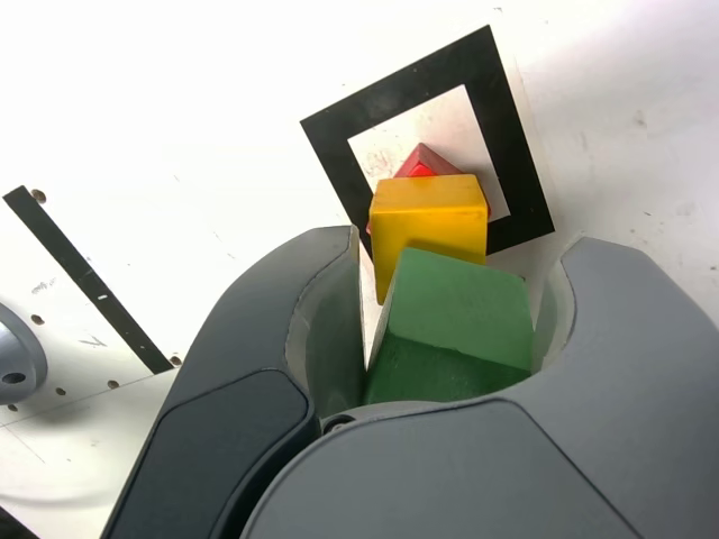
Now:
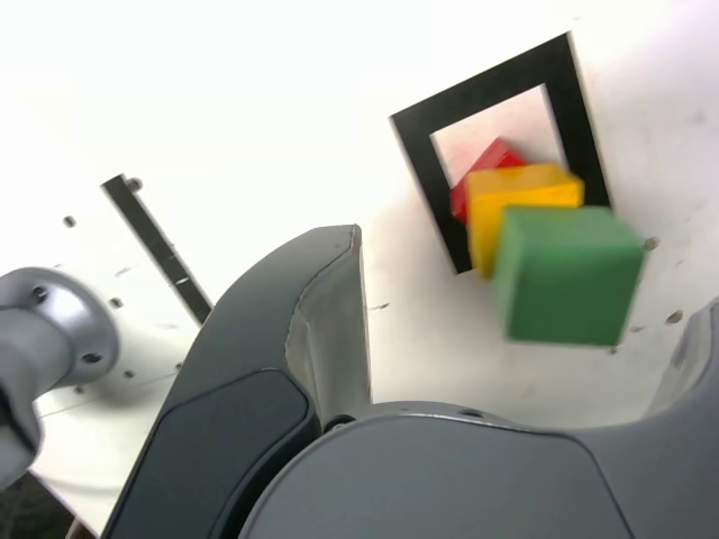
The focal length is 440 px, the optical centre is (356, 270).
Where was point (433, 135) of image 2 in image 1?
[349, 141]
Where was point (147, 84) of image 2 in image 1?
[34, 88]
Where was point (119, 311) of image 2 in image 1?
[41, 328]
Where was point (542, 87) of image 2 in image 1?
[462, 87]
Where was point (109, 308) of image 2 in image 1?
[30, 325]
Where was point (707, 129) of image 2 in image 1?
[647, 134]
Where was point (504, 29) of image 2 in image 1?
[417, 22]
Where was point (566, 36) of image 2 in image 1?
[486, 30]
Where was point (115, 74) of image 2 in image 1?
out of view
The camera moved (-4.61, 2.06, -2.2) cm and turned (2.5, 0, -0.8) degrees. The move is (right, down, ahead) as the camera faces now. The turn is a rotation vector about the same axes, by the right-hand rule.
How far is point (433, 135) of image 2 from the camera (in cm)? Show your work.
Match in image 1: (349, 141)
Lens distortion: small
Corrected for the turn = (349, 141) rotated by (-2.5, 0, 0.8) degrees = (351, 162)
Disparity in x = 351 - 433 = -82 px
Pixels from centre = 351 - 356 = -5 px
Depth = (focal length × move right - pixels from centre × move ahead) / disparity = (440 × (-4.61) - (-5) × (-2.2)) / (-82) = (-2028.4 - 11) / (-82) = -2039.4 / (-82) = 24.9 cm
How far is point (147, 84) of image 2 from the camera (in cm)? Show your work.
Match in image 1: (34, 88)
Lens distortion: small
Corrected for the turn = (34, 88) rotated by (-2.5, 0, 0.8) degrees = (42, 106)
Disparity in x = 42 - 147 = -105 px
Pixels from centre = 42 - 356 = -314 px
Depth = (focal length × move right - pixels from centre × move ahead) / disparity = (440 × (-4.61) - (-314) × (-2.2)) / (-105) = (-2028.4 - 690.8) / (-105) = -2719.2 / (-105) = 25.9 cm
